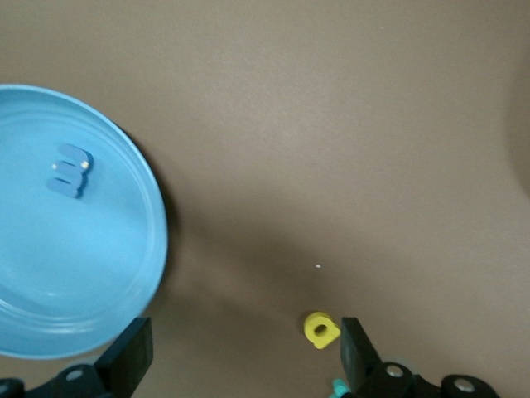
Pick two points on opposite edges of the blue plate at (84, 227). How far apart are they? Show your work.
Actual size ~ 18.1 cm
Opposite edges: (83, 104), (83, 351)
Size in the image = 351 - 104 = 247 px
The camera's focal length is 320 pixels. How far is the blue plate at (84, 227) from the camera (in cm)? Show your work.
Distance from the camera = focal length * actual size / size in the image = 320 * 18.1 / 247 = 23.4 cm
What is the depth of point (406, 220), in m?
0.250
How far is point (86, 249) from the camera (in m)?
0.248
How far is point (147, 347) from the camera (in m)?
0.144
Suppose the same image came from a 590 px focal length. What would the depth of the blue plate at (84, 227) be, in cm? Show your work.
Distance from the camera = focal length * actual size / size in the image = 590 * 18.1 / 247 = 43.2 cm
